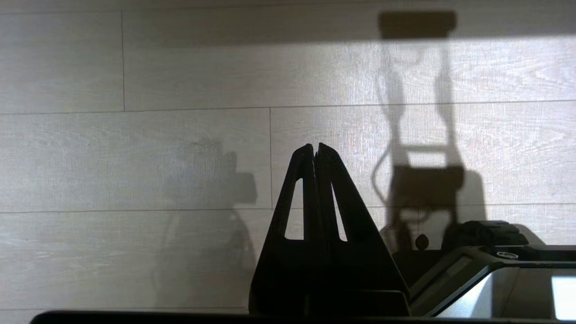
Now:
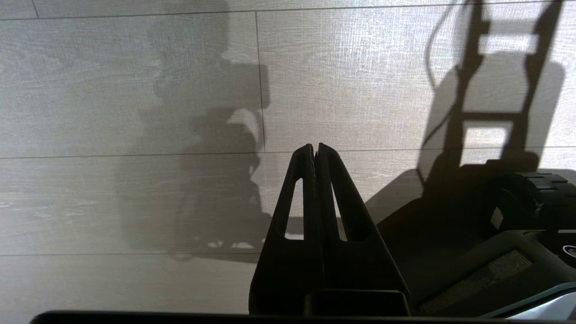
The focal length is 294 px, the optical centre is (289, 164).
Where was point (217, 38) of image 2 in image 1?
[242, 124]
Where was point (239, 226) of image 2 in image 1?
[246, 277]
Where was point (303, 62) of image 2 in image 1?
[302, 140]
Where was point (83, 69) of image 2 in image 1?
[144, 144]
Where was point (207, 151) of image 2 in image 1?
[225, 207]
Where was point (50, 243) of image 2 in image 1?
[71, 295]
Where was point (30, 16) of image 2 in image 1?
[119, 110]
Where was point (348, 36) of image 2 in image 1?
[332, 123]
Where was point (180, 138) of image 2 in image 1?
[206, 196]
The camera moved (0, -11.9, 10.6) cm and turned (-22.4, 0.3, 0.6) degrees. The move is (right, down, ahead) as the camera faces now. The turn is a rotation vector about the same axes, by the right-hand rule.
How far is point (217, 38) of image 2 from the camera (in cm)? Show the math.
Match in image 1: (242, 124)
Lens distortion: small
With the camera's turn undone = (242, 124) rotated by (22.4, -0.3, -0.6) degrees = (232, -6)
Parallax in y = -6 − 38 = -44 px
Pixels from centre = -6 − 164 = -170 px
Depth = (focal length × move down − pixels from centre × move ahead) ÷ parallax = (294 × (-11.9) − (-170) × 10.6) ÷ (-44) = (-3498.6 − (-1802)) ÷ (-44) = -1696.6 ÷ (-44) = 38.6 cm
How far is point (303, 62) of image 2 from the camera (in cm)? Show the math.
Match in image 1: (302, 140)
Lens distortion: small
With the camera's turn undone = (302, 140) rotated by (22.4, -0.3, -0.6) degrees = (301, 14)
Parallax in y = 14 − 62 = -48 px
Pixels from centre = 14 − 164 = -150 px
Depth = (focal length × move down − pixels from centre × move ahead) ÷ parallax = (294 × (-11.9) − (-150) × 10.6) ÷ (-48) = (-3498.6 − (-1590)) ÷ (-48) = -1908.6 ÷ (-48) = 39.8 cm
